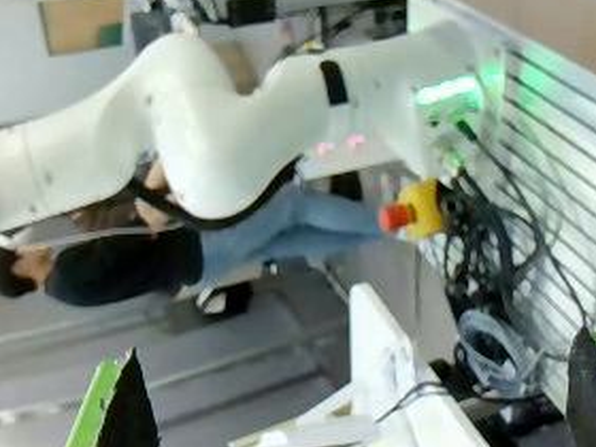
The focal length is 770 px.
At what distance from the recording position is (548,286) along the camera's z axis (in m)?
0.891

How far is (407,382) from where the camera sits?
3.575 ft

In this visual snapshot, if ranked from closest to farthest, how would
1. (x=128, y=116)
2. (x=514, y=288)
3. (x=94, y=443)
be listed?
(x=94, y=443)
(x=128, y=116)
(x=514, y=288)

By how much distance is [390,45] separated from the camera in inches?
36.13

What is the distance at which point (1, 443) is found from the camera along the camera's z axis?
3.579m

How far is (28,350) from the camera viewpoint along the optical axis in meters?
4.275

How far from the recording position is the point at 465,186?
38.70 inches

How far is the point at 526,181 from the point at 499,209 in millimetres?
64

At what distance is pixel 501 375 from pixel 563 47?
563mm

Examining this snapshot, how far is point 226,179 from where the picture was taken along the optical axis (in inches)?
32.17

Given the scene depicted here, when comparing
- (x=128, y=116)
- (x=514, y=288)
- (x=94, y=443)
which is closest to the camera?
(x=94, y=443)

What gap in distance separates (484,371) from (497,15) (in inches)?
21.94

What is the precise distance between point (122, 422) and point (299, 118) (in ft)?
2.461

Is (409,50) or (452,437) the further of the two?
(452,437)

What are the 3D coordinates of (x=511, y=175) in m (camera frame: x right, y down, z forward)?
(0.254, -0.055, 0.905)

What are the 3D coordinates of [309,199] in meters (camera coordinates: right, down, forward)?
(0.043, -0.092, 2.952)

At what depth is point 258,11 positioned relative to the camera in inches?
92.51

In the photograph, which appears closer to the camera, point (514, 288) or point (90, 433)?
point (90, 433)

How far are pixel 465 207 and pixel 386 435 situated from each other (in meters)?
0.399

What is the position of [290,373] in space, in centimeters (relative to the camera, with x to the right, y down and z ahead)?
(-4.5, 82.3, 422.5)

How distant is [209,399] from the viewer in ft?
13.168

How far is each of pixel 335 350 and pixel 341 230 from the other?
4.715ft
